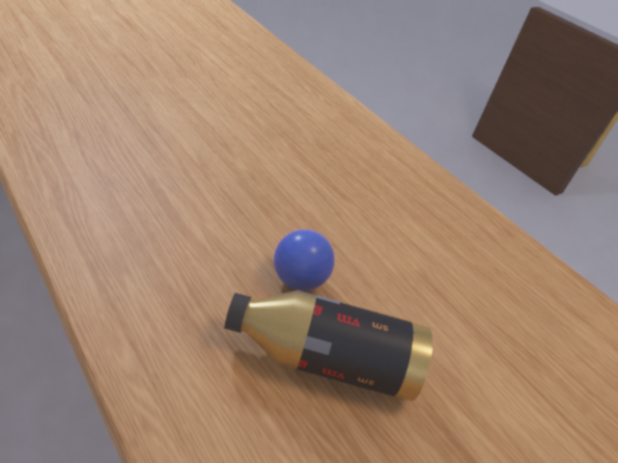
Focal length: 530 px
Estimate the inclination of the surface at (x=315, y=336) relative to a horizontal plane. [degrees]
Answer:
43
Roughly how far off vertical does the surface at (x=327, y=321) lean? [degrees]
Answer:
73
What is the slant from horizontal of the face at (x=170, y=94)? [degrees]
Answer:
0
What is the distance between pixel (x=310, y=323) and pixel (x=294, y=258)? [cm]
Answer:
8.1
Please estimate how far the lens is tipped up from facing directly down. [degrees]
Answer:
51
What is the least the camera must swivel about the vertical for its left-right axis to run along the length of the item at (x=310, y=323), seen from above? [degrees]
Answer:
10
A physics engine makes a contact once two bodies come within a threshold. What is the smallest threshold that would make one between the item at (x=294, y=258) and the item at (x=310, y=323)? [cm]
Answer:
2.5
